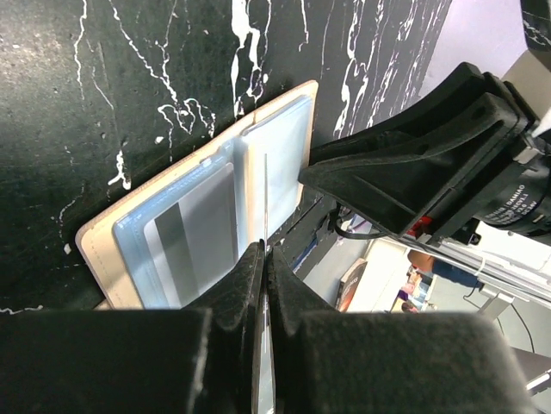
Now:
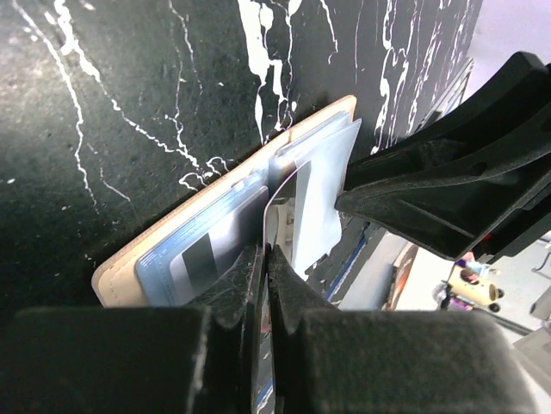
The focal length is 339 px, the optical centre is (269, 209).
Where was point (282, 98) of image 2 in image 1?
[256, 67]
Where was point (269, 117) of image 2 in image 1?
[243, 80]
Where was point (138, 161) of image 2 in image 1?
[126, 74]
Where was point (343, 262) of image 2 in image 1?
[294, 258]
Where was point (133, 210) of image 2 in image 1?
[114, 120]
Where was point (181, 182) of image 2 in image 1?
[159, 110]
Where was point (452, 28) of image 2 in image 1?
[407, 62]
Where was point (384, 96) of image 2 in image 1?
[344, 101]
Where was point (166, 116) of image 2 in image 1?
[156, 42]
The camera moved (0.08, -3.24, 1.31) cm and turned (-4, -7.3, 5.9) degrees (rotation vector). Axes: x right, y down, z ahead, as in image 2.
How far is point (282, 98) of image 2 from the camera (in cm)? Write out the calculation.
Same point in image 1: (256, 67)
Lens distortion: small
With the camera's turn undone = (256, 67) rotated by (4, 7.3, -5.9) degrees = (283, 38)
Shift in y = 38 − 98 = -60 px
Pixels from centre = 38 − 209 = -171 px
Depth = (focal length × move down − pixels from centre × move ahead) / shift = (339 × (-3.24) − (-171) × 1.31) / (-60) = (-1098.36 − (-224.01)) / (-60) = -874.35 / (-60) = 14.6 cm
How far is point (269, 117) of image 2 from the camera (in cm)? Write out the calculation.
Same point in image 1: (243, 80)
Lens distortion: small
With the camera's turn undone = (243, 80) rotated by (4, 7.3, -5.9) degrees = (271, 54)
Shift in y = 54 − 117 = -63 px
Pixels from centre = 54 − 209 = -155 px
Depth = (focal length × move down − pixels from centre × move ahead) / shift = (339 × (-3.24) − (-155) × 1.31) / (-63) = (-1098.36 − (-203.05)) / (-63) = -895.31 / (-63) = 14.2 cm
